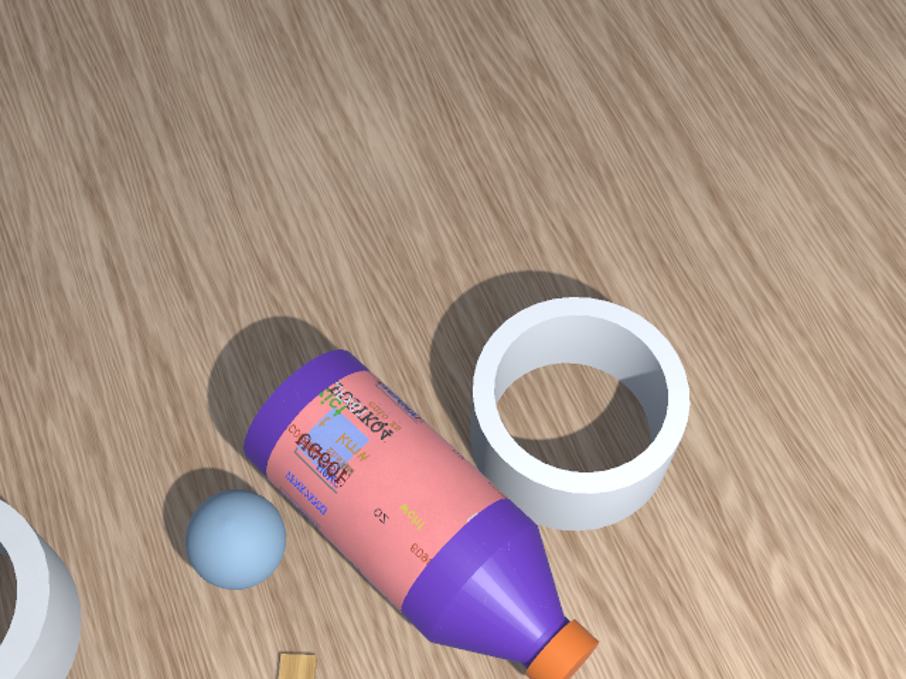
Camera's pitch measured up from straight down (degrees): 28
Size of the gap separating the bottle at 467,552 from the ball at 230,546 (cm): 0.6
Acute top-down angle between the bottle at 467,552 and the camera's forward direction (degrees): 46
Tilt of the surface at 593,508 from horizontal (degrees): 90
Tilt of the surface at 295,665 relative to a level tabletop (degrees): 0
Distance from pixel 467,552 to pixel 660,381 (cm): 12.6
